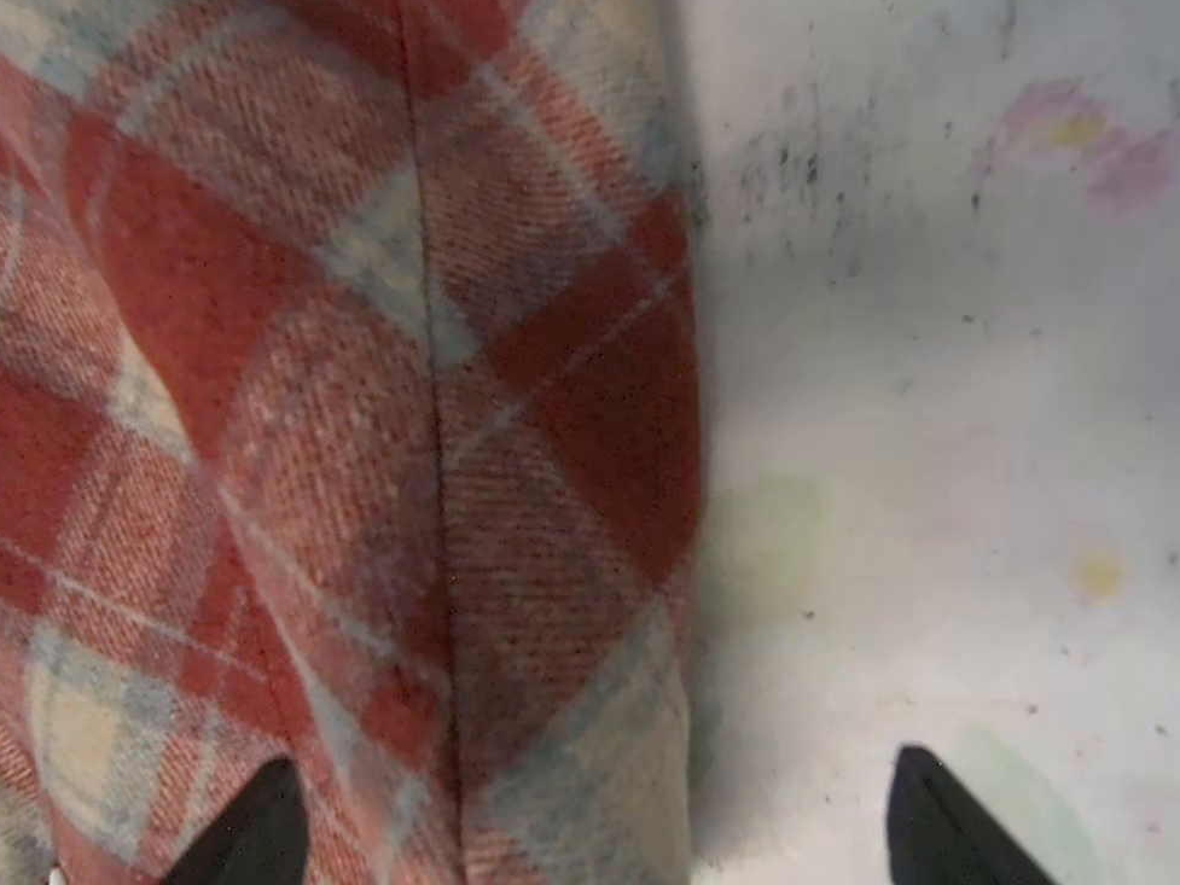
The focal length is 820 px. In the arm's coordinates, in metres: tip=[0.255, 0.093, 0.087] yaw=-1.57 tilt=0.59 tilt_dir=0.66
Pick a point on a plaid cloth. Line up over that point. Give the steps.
Plaid cloth: pixel (46, 162)
Where the gripper would land: (716, 590)
Gap right in the picture ≈ -0.105 m
Gap up in the picture ≈ 0.077 m
Picture right, in the arm's axes = (cos(yaw), sin(yaw)) = (cos(-1.57), sin(-1.57)) = (0.001, -1.000)
Picture up, in the arm's axes = (-sin(yaw), cos(yaw)) = (1.000, 0.001)
Move = gap right × picture right + gap up × picture up = -0.105 × (0.001, -1.000) + 0.077 × (1.000, 0.001) = (0.077, 0.105) m
Goal = tip + move = (0.255, 0.093) + (0.077, 0.105) = (0.332, 0.198) m
Distance to move = √(0.077² + 0.105²) = 0.130 m
Already lined up (within 0.02 m)? 0.130 ≥ 0.02, so no
